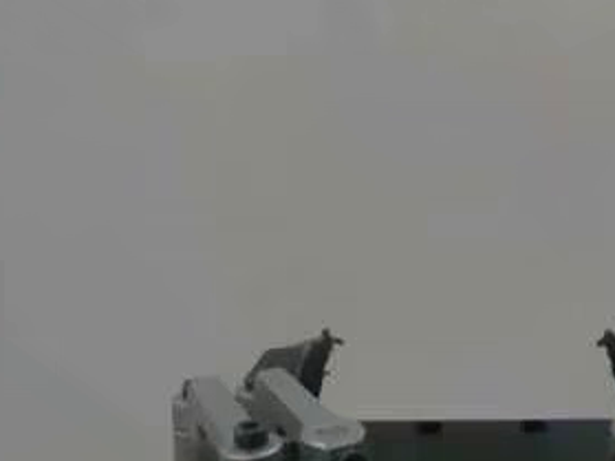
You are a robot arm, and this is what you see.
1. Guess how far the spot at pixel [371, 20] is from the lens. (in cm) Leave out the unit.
62.9
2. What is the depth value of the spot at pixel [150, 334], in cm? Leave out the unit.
67.6
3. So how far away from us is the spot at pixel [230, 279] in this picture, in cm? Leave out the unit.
66.5
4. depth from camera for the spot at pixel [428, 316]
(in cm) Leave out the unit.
65.0
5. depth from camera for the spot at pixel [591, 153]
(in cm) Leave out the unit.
61.8
